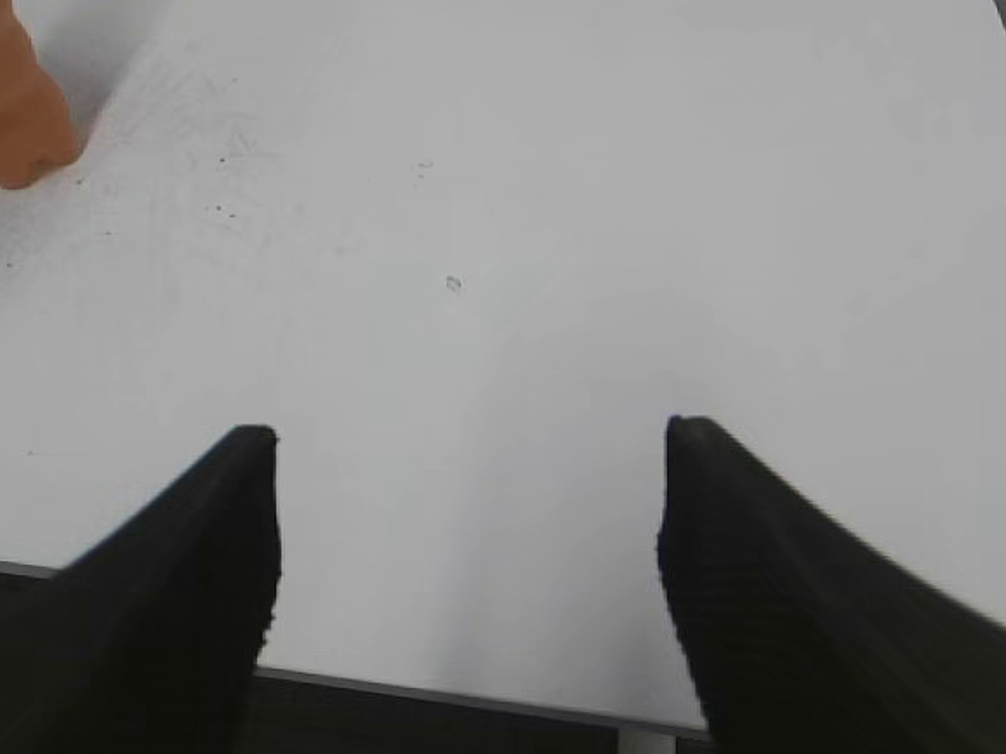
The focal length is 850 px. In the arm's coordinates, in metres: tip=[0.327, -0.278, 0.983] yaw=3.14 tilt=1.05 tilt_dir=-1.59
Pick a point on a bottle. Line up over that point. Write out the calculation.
Bottle: at (2, 115)
Going straight down, the gripper lands at: (441, 751)
Offset right in the image ≈ -0.218 m
Offset up in the image ≈ 0.280 m
Image right, in the arm's axes = (cos(yaw), sin(yaw)) = (cos(3.14), sin(3.14)) = (-1.000, 0.002)
Image up, in the arm's axes = (-sin(yaw), cos(yaw)) = (-0.002, -1.000)
Move = offset right × image right + offset up × image up = -0.218 × (-1.000, 0.002) + 0.280 × (-0.002, -1.000) = (0.217, -0.280) m
New position = tip + move = (0.327, -0.278) + (0.217, -0.280) = (0.544, -0.558) m
Length of the move = √(0.217² + (-0.280)²) = 0.354 m
Lined up to begin with (within 0.02 m)? 0.354 ≥ 0.02, so no
